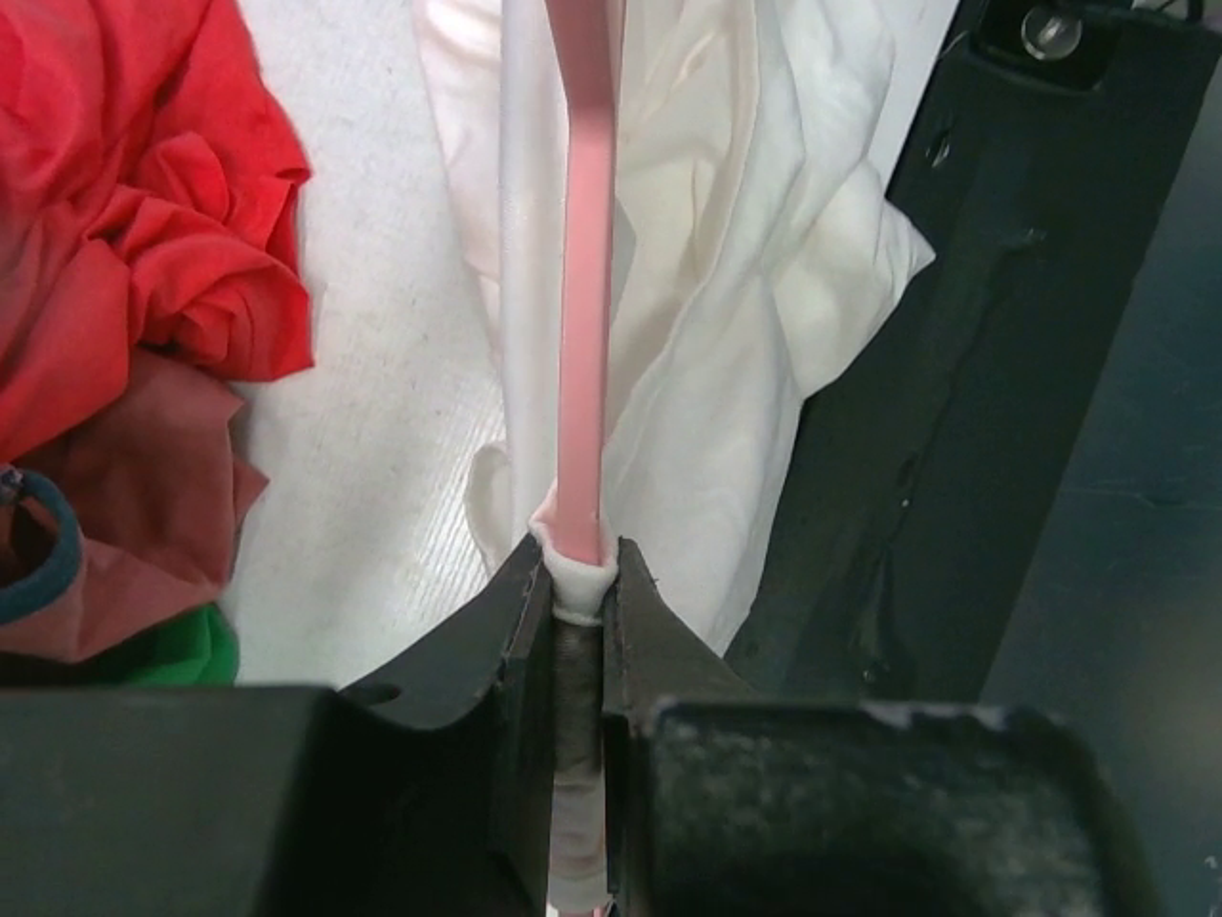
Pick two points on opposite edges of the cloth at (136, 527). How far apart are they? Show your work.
Physical size ≈ 12.5 cm
Edge pixels: (121, 640), (159, 356)
Size in the image = √((159 − 121)² + (640 − 356)²) = 287 px
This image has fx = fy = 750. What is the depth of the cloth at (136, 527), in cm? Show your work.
Depth = focal length × physical size / size in the image = 750 × 12.5 / 287 = 32.7 cm
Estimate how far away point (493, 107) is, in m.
0.381
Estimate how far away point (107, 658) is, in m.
0.306
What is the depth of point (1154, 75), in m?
0.384
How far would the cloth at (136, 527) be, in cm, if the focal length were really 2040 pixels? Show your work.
Depth = focal length × physical size / size in the image = 2040 × 12.5 / 287 = 88.9 cm
